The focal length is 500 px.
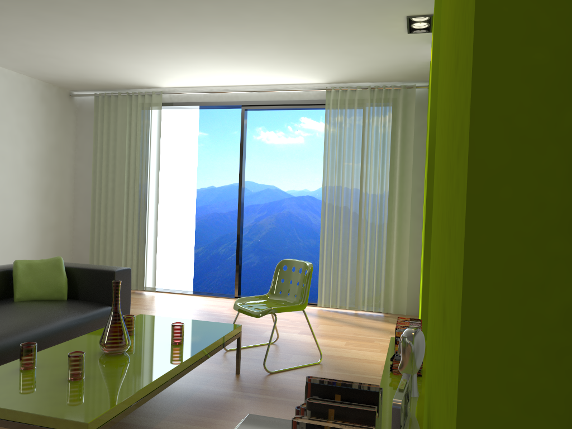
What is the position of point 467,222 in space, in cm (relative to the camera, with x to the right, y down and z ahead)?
(15, 1, 42)

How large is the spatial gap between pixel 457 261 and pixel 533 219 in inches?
3.6

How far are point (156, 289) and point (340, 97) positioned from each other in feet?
11.3

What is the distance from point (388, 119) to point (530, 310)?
543 centimetres

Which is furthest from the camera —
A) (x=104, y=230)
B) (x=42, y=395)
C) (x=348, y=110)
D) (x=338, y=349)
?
(x=104, y=230)

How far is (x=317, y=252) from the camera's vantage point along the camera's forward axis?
12261 millimetres

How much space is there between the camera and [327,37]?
13.8 ft

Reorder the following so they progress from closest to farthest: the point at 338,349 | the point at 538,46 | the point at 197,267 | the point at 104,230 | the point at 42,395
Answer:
the point at 538,46 < the point at 42,395 < the point at 338,349 < the point at 104,230 < the point at 197,267

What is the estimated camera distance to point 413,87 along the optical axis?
18.1 ft

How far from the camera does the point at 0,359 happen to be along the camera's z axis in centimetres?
287

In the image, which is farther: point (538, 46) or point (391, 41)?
point (391, 41)

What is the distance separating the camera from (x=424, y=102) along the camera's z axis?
221 inches

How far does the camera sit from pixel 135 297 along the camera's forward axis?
6.09 meters

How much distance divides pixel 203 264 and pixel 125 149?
6.17 m

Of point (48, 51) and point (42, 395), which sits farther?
point (48, 51)

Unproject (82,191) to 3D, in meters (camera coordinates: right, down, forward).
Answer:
(-2.80, -0.32, 6.80)

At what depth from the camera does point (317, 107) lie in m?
5.97

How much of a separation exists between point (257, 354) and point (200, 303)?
6.82 ft

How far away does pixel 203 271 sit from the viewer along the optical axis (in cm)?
1227

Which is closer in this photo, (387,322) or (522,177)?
(522,177)

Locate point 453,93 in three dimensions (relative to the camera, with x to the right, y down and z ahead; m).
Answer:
(0.23, -0.17, 0.68)

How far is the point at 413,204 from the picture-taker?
223 inches

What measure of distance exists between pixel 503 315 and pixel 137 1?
3791mm
